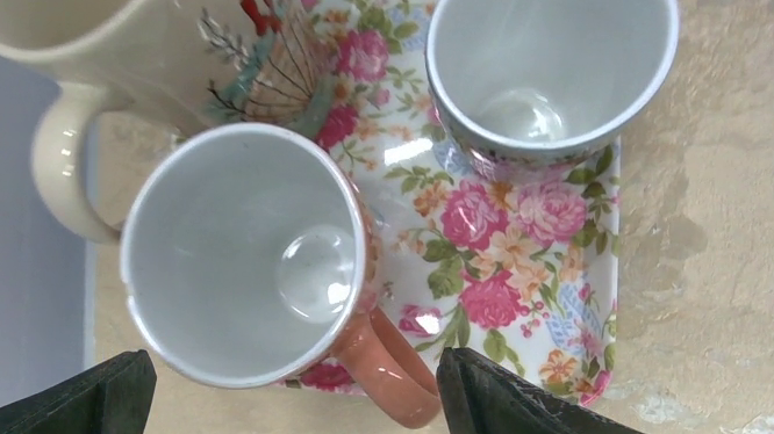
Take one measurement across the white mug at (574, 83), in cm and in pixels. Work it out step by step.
True size ~ 6.2 cm
Edge pixels: (430, 83), (660, 83)
Apparent size = 660 - 430 = 230 px
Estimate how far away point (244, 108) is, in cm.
19.2
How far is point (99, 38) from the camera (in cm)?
12.9
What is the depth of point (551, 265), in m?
0.221
